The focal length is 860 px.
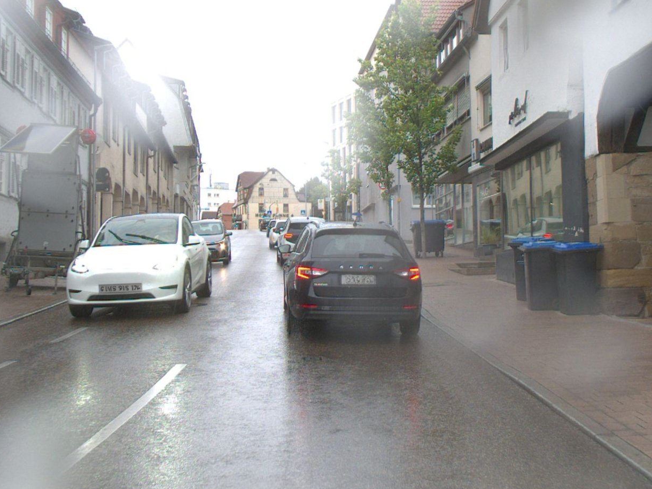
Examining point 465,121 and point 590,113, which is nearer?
point 590,113

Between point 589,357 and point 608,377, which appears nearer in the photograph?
point 608,377

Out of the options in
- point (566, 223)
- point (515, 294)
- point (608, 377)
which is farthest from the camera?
point (515, 294)

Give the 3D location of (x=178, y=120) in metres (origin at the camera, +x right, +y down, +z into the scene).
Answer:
(-12.61, -10.14, 73.56)

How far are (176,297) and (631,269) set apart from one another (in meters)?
7.20

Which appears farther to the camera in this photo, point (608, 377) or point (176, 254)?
point (176, 254)

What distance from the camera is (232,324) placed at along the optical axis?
12.6 metres

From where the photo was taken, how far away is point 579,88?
14665mm

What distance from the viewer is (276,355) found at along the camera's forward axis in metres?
10.2

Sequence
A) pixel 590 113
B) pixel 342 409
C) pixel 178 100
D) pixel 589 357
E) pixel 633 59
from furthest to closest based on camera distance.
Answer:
pixel 178 100, pixel 590 113, pixel 633 59, pixel 342 409, pixel 589 357

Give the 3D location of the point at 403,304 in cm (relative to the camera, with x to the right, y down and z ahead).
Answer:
(94, 69, 1050)

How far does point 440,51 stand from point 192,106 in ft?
136

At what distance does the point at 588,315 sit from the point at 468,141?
62.6ft

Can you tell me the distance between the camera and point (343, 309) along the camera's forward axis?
1041 cm

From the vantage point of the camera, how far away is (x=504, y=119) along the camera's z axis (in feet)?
62.3

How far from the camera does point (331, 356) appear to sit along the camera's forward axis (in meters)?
10.4

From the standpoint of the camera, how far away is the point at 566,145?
1479 centimetres

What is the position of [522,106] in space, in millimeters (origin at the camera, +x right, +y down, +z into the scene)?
(4014, -2691, 17550)

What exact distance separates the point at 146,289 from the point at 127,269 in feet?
1.41

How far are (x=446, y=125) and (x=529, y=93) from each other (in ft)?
60.4

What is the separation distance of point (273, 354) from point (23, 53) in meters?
17.4

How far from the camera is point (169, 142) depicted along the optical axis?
73461 mm

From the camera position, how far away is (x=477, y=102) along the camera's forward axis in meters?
30.5
